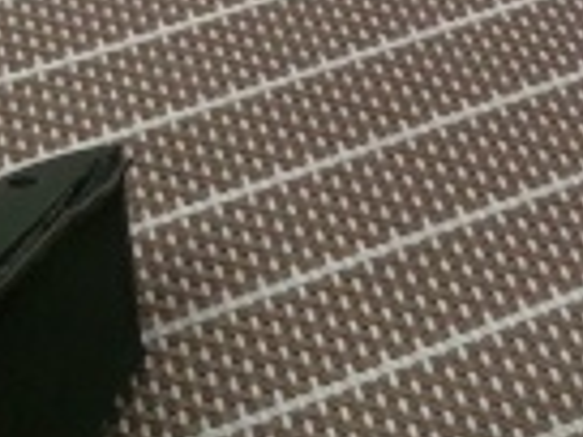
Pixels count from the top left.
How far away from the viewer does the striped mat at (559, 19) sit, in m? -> 0.12
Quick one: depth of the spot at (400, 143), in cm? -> 11
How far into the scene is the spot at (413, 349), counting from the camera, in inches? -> 4
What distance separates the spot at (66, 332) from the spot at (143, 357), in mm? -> 26
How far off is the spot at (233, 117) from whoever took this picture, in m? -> 0.12
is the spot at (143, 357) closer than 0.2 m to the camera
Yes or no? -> Yes.
